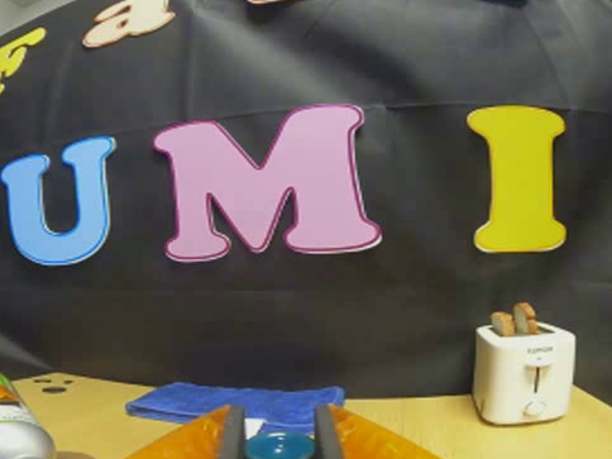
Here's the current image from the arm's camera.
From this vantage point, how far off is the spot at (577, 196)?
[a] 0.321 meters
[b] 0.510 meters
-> b
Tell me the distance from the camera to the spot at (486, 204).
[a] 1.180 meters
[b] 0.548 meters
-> b
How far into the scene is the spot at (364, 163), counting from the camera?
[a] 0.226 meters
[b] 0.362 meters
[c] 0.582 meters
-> c
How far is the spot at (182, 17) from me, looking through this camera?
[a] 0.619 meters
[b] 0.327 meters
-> a
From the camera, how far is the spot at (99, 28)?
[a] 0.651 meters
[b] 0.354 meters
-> a
